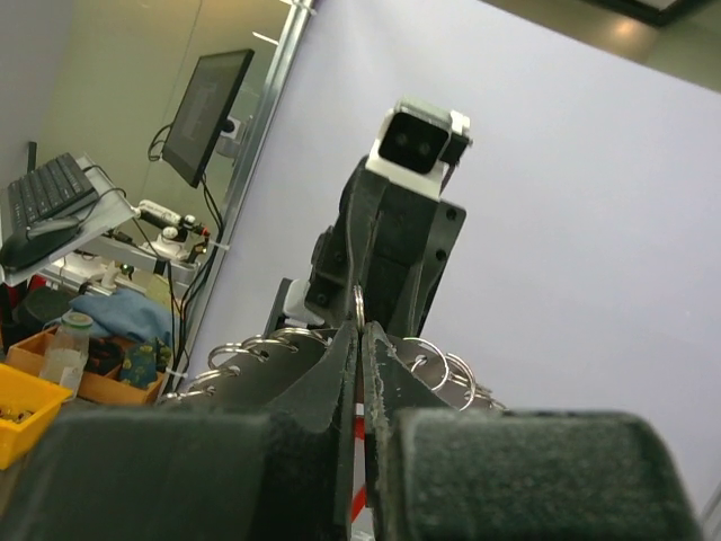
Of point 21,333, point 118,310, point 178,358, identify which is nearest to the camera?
point 178,358

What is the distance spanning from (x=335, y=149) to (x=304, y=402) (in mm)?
725

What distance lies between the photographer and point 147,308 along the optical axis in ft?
3.436

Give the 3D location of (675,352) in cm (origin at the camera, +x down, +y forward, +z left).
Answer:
(13.5, 77.1, -54.9)

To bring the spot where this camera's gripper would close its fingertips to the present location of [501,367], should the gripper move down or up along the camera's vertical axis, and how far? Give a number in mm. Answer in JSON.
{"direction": "down", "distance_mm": 149}

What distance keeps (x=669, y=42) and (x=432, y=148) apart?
2488 mm

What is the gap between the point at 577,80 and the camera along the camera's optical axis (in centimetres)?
72.1

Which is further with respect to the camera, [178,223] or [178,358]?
[178,223]

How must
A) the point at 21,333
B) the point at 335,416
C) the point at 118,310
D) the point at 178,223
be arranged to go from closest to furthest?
the point at 335,416 < the point at 118,310 < the point at 21,333 < the point at 178,223

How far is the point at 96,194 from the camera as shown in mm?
665

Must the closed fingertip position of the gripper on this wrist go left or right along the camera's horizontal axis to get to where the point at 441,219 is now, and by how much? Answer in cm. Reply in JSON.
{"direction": "right", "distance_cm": 5.1}

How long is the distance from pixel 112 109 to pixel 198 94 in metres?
1.934

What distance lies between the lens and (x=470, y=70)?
28.76 inches

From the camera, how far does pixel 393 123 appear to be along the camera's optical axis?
0.970 feet

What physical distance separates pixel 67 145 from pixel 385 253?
2.654 m

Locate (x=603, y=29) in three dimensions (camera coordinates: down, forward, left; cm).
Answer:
(-121.1, 214.8, -117.7)

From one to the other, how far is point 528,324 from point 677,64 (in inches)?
81.74

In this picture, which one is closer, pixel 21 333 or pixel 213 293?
pixel 213 293

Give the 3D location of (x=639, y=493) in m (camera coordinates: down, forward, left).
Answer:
(0.015, 0.030, -0.019)

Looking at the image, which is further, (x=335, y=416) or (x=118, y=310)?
(x=118, y=310)

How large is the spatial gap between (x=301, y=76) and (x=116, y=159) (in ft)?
6.555

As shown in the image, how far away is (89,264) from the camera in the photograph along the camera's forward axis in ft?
4.246

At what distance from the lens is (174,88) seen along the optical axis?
224.4 centimetres

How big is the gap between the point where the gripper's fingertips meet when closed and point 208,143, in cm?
54.2

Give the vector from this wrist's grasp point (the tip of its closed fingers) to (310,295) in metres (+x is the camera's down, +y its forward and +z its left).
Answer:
(-0.005, 0.142, 0.035)

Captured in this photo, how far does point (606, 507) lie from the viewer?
0.030 meters

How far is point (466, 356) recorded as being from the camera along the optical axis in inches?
31.56
